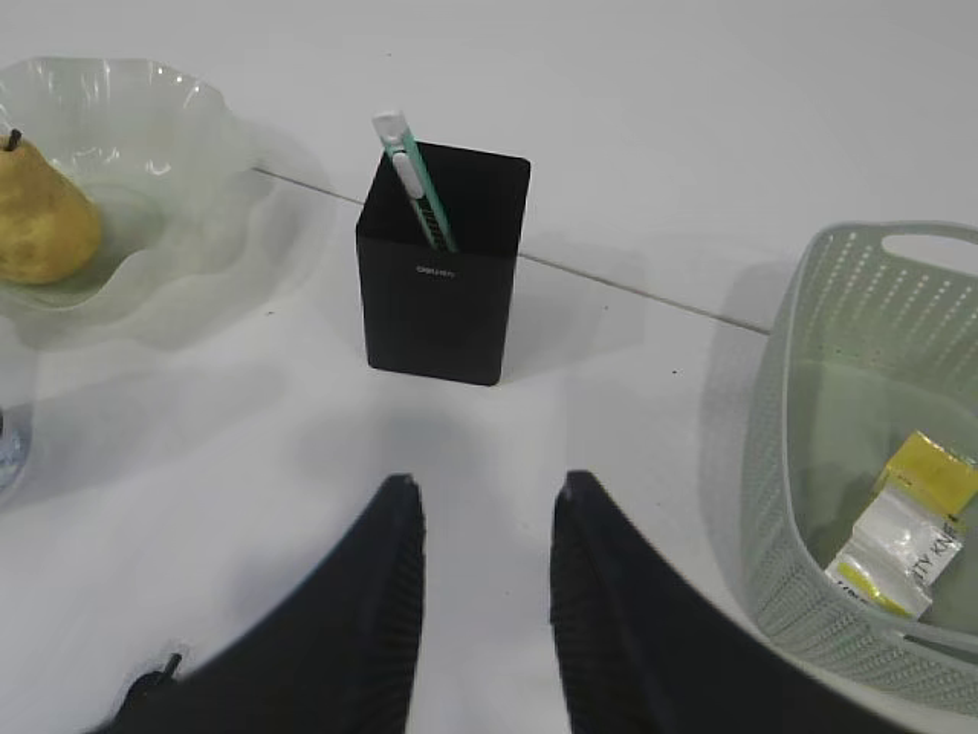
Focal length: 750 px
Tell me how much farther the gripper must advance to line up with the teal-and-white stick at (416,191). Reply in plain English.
Depth-wise, along the approach, the teal-and-white stick at (416,191) lies in front of the fingers by 28.9 centimeters.
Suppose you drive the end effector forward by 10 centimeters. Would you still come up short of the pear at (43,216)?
yes
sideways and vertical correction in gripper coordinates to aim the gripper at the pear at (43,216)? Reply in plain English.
The sideways and vertical offset from the gripper's axis to the pear at (43,216) is 23.1 centimeters left and 3.6 centimeters down.
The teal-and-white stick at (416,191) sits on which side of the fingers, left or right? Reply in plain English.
To reach the teal-and-white stick at (416,191), the hand has to go left.
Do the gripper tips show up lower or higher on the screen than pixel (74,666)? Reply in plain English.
In the 2D image, the gripper tips appear higher than pixel (74,666).
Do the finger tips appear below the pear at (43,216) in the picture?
Yes.
